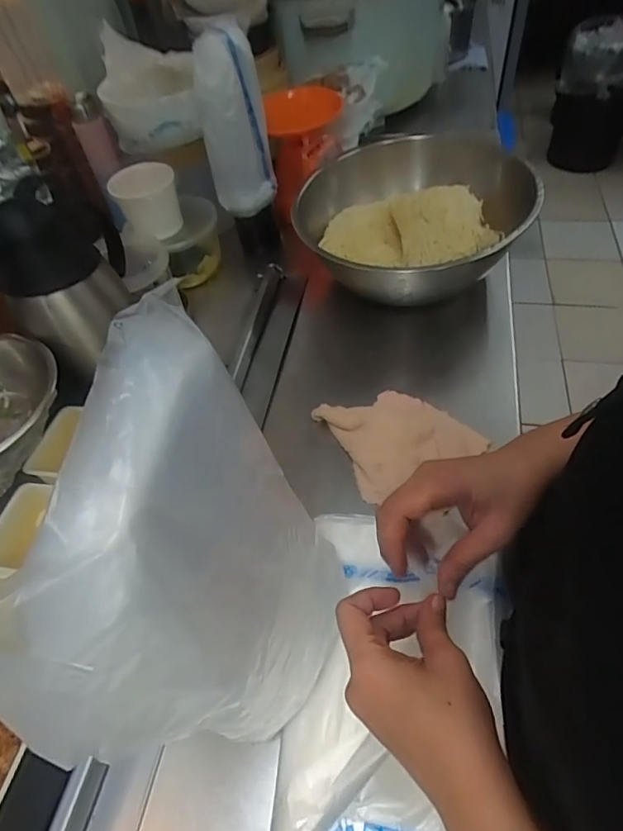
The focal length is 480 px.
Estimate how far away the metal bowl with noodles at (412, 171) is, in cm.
68.9
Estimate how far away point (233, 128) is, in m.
0.64
